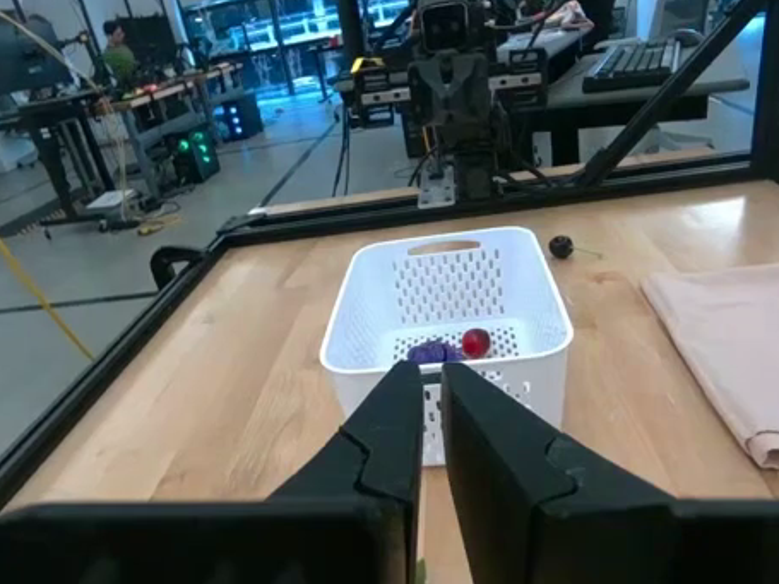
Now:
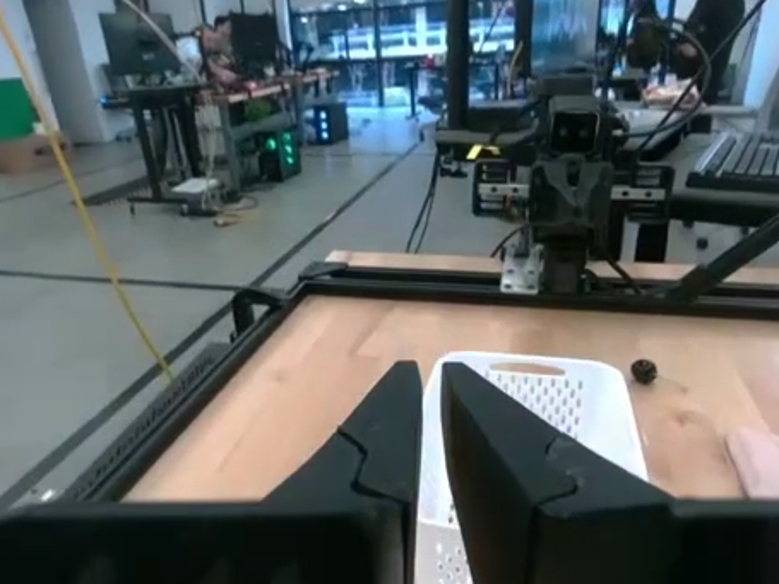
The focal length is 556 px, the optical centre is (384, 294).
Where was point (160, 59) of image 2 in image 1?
[48, 70]
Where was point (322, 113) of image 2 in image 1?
[232, 109]
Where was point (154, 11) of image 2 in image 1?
[31, 20]
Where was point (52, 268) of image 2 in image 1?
out of view
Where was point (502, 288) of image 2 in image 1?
[420, 205]
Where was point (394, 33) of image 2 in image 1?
[294, 21]
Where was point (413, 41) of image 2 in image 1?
[314, 27]
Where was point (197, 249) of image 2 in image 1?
[124, 261]
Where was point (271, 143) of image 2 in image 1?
[183, 144]
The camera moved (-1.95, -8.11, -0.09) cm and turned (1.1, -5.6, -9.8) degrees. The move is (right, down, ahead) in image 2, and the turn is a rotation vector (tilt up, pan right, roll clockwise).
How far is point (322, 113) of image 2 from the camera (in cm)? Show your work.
Same point in image 1: (232, 109)
Lens distortion: small
Without the rotation = (232, 109) rotated by (-1.1, 5.6, 9.8) degrees = (321, 106)
Shift in y = 106 − 113 = -7 px, too small to triangulate
Depth by eye ≈ 505.0 cm
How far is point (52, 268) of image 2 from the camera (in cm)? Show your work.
Same point in image 1: out of view, so can't triangulate
Depth by eye ≈ 330.9 cm
